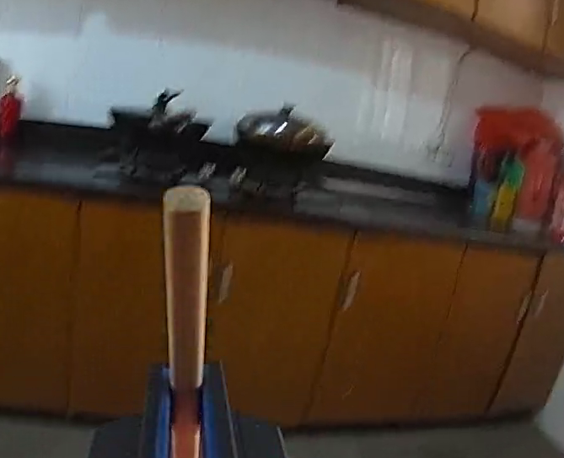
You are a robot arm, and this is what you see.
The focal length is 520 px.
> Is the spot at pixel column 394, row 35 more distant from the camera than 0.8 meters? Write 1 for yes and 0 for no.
1
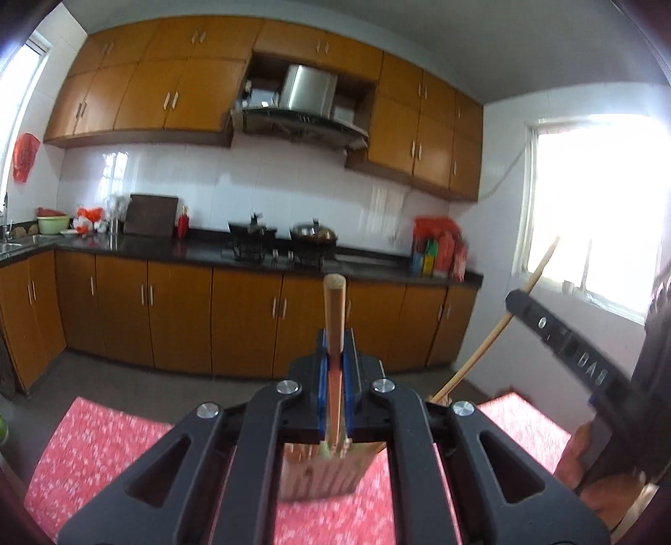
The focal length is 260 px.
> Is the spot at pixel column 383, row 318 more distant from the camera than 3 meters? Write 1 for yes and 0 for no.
0
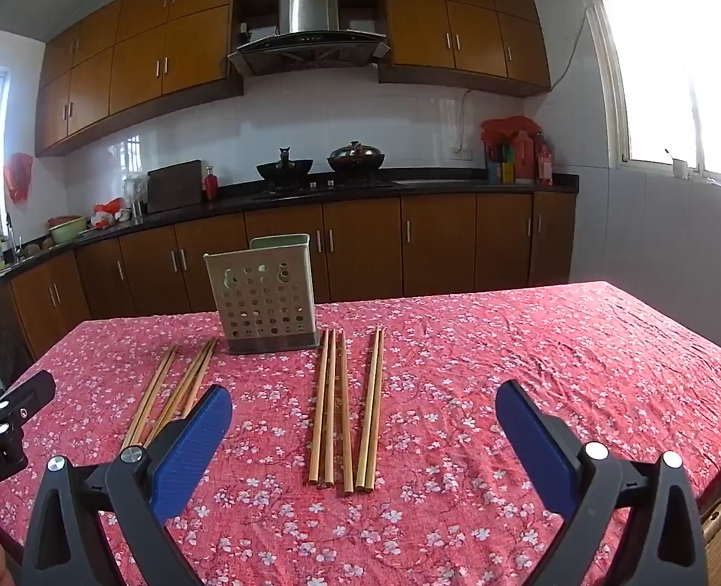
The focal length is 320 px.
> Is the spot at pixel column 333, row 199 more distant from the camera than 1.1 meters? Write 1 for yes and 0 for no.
1
